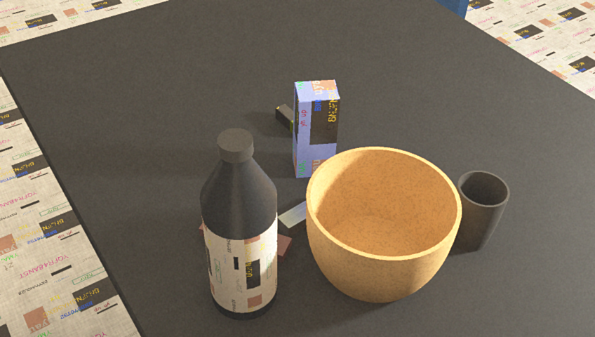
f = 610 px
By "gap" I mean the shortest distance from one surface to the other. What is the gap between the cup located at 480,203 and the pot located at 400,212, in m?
0.012 m

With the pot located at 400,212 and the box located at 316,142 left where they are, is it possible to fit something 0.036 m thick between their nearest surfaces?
yep

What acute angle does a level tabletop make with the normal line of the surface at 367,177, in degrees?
6°

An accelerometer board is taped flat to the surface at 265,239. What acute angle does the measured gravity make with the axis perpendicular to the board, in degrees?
90°

